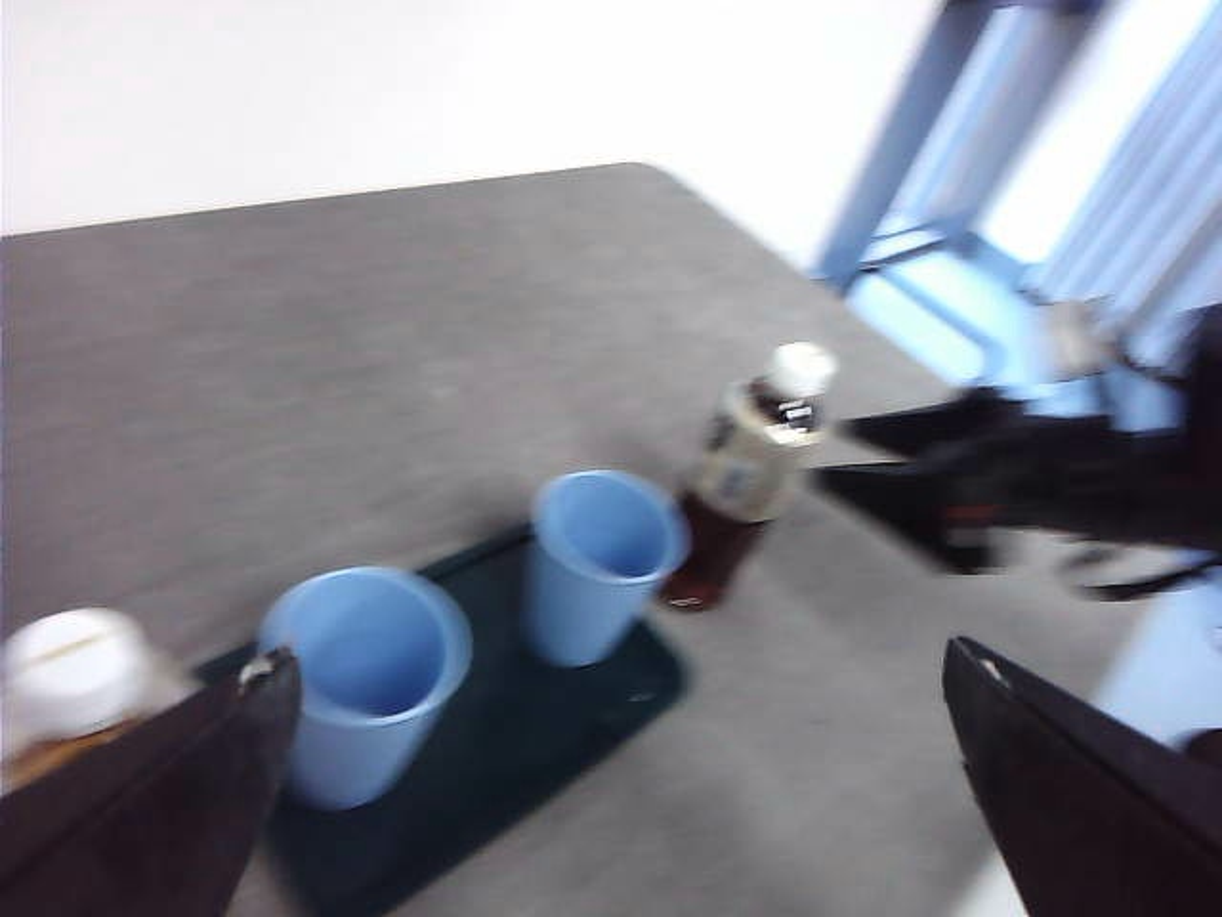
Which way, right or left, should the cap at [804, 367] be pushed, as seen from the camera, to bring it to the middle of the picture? left
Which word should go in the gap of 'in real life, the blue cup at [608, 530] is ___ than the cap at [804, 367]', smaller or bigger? bigger
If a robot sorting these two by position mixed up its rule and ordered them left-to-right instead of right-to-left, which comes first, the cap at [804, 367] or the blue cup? the blue cup
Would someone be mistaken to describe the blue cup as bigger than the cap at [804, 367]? no
